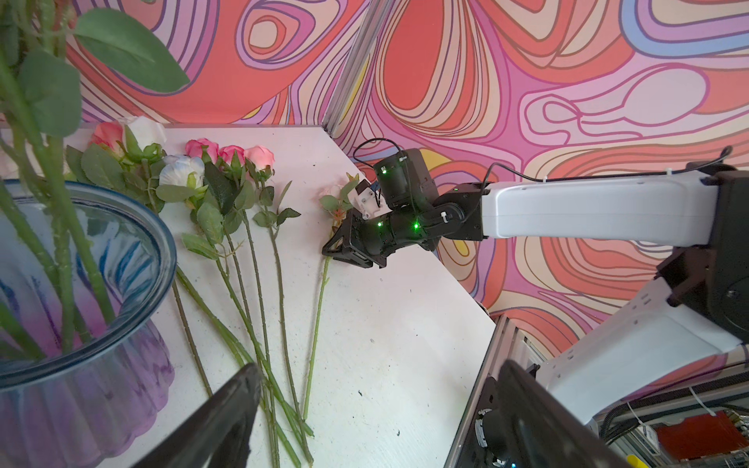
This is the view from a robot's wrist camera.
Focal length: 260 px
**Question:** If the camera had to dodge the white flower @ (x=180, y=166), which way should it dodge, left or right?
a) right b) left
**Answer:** a)

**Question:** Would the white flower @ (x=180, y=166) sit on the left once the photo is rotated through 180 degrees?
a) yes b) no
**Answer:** b)

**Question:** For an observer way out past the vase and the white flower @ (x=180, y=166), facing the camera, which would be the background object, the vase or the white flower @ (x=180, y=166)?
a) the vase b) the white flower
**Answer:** a)

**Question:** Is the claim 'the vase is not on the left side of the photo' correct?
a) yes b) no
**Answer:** b)

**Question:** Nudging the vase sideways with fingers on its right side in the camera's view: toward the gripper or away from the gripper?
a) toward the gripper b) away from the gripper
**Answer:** b)

